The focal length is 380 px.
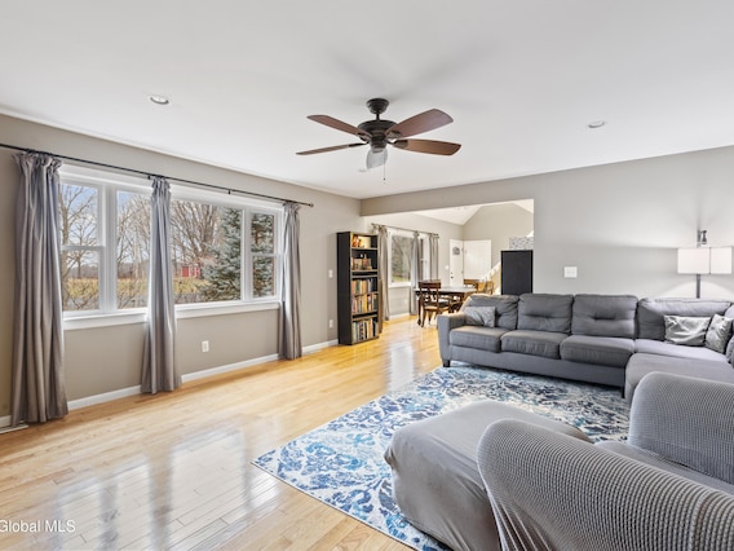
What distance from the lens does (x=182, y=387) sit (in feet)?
13.0

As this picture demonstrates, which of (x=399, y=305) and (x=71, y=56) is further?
(x=399, y=305)

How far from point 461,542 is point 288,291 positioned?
395 cm

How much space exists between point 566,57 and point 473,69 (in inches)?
20.4

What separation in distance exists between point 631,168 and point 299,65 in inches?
162

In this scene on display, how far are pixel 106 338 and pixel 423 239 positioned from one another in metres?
7.53

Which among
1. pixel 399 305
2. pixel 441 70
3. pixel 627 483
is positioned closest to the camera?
pixel 627 483

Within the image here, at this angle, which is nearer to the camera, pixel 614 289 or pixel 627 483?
pixel 627 483

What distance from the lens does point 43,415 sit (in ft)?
9.87

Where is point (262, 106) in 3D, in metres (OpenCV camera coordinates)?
(-0.79, -1.27, 2.83)

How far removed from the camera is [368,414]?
3.19 m

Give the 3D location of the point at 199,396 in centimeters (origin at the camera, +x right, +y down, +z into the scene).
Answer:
(-165, 119, 367)

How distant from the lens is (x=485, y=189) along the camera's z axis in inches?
210

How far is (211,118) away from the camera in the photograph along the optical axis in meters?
3.04

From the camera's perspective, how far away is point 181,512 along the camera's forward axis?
1930 millimetres

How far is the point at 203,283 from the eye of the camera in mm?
4423

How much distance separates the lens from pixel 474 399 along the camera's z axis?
3568mm

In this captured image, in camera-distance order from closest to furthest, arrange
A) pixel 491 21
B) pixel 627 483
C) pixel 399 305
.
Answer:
pixel 627 483 < pixel 491 21 < pixel 399 305

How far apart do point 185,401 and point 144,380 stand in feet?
1.94

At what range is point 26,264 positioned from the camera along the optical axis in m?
2.96

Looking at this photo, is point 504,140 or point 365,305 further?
point 365,305

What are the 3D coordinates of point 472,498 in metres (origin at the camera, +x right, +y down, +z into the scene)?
(0.43, 0.92, 1.57)

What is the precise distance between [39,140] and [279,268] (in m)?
2.83
